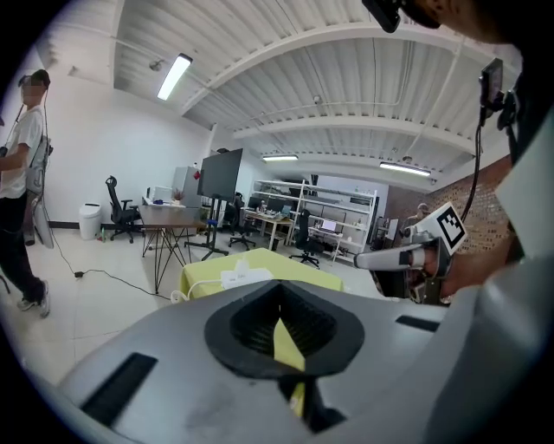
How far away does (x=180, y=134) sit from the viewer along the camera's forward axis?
2.281m

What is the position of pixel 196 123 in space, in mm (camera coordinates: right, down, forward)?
(-2001, -2359, 2507)

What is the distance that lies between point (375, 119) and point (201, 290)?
9.441 feet

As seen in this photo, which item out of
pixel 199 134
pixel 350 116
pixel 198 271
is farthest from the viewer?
pixel 199 134

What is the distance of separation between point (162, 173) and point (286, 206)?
3.068 metres

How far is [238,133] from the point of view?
3.163 meters

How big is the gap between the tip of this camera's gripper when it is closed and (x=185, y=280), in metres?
0.620

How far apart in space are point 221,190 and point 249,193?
2865mm

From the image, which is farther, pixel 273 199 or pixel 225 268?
pixel 273 199

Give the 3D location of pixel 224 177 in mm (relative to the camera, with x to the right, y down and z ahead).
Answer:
(-742, -579, 1708)

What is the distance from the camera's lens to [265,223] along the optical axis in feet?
13.539

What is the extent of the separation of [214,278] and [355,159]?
396.5 centimetres

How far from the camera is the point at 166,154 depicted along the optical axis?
2167mm

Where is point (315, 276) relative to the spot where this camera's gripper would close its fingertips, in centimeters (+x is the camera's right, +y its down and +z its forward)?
(21.0, 27.8, 59.2)

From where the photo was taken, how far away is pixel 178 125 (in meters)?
2.163

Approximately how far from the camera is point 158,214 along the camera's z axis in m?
1.110

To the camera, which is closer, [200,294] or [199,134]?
[200,294]

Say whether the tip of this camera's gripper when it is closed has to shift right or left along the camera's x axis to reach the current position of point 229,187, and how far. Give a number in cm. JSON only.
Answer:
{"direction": "left", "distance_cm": 63.5}

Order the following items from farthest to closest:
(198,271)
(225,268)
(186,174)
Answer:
(186,174)
(225,268)
(198,271)

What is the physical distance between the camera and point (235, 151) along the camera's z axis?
1591 mm

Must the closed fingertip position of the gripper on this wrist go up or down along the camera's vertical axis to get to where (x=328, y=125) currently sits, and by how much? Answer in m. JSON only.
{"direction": "up", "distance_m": 1.728}

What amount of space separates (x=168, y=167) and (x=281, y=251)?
3.279 metres

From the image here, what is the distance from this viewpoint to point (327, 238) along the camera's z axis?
3.542m

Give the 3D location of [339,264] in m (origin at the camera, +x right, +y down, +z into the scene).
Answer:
(1.574, 1.152, 3.042)

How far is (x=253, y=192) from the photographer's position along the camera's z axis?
4534 millimetres

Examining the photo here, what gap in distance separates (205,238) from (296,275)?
8.930 feet

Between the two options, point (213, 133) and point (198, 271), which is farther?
point (213, 133)
